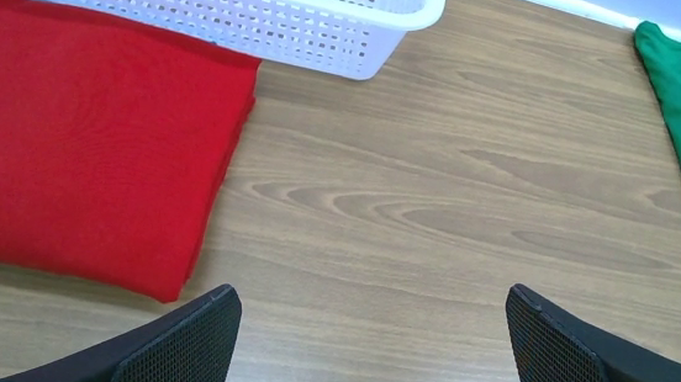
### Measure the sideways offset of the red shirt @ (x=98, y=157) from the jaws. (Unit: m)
0.182 m left.

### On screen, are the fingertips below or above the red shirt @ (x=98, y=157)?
Below.

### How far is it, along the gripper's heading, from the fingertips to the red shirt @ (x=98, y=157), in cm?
15.6 cm.

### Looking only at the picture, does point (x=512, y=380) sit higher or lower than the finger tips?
Lower.

